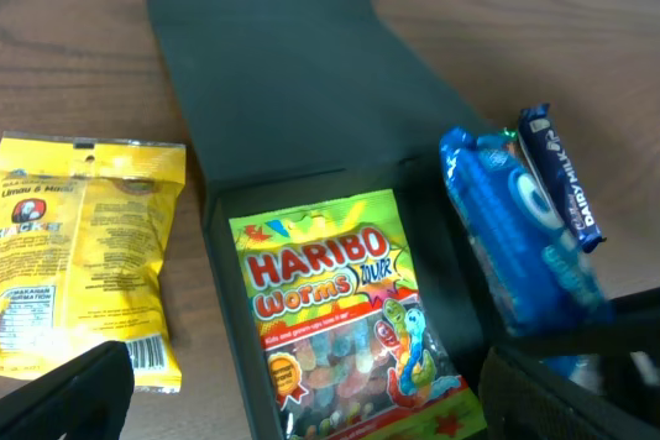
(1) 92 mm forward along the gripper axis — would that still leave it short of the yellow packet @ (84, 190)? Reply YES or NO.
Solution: YES
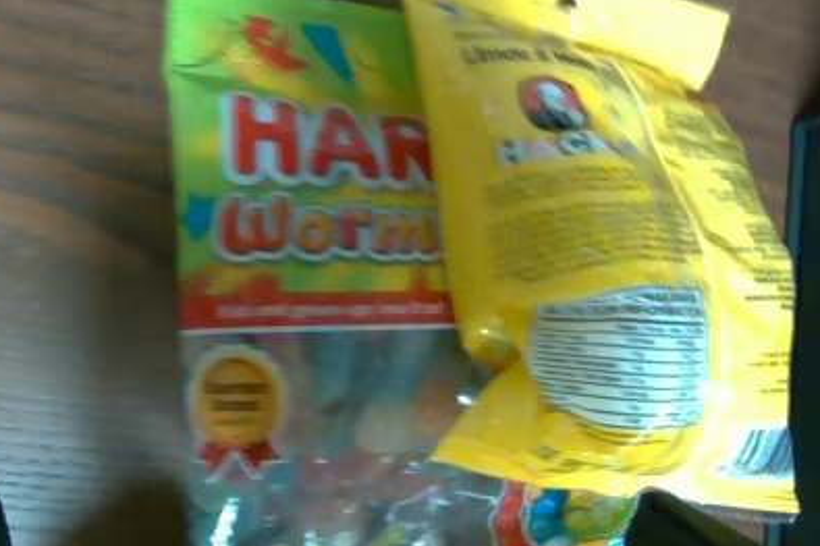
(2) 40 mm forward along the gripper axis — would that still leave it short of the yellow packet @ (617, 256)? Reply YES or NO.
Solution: YES
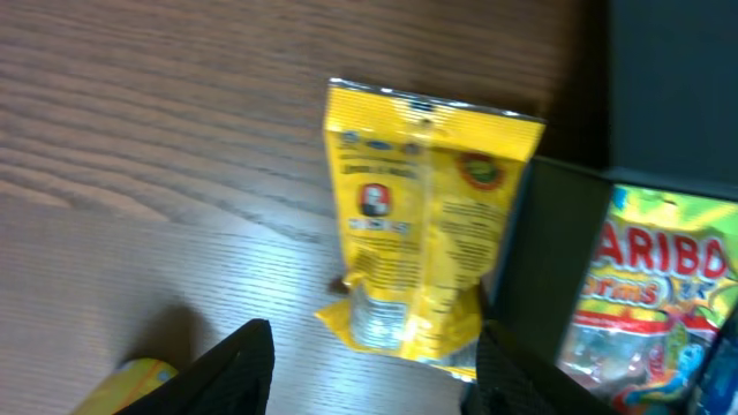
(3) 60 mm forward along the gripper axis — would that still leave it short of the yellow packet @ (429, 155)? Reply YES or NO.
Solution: YES
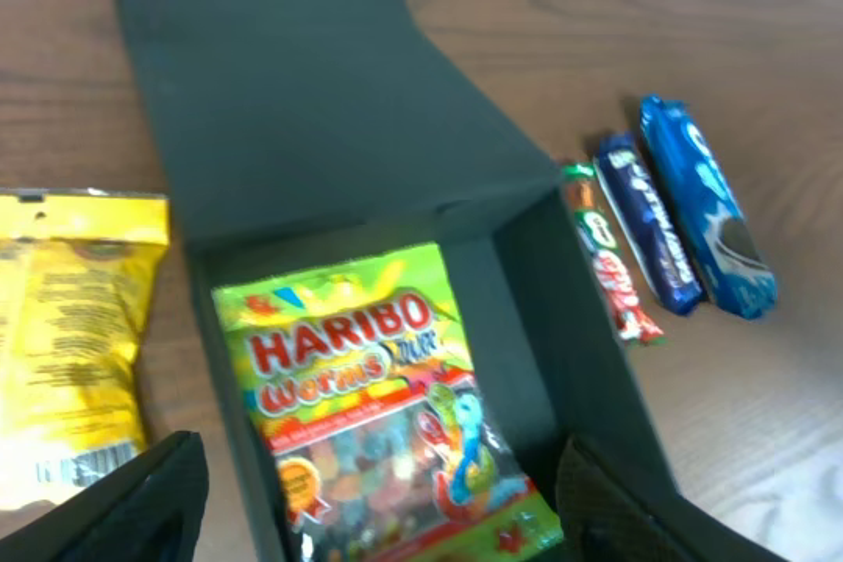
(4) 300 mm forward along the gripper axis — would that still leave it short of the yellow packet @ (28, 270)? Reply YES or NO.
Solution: NO
